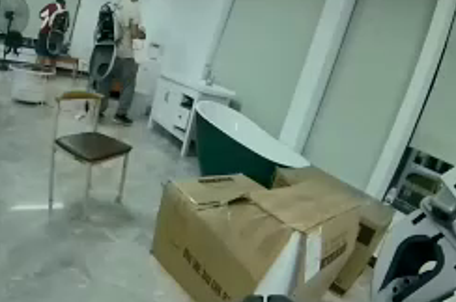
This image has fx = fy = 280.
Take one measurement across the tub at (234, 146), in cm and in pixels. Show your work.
Physical span ≈ 93.5 cm
Opposite edges: (197, 136), (301, 156)
Apparent span = sqrt((301 - 197)^2 + (156 - 136)^2) = 106 px
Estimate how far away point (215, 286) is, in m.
1.13
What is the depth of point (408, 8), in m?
2.05
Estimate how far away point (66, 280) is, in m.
1.07
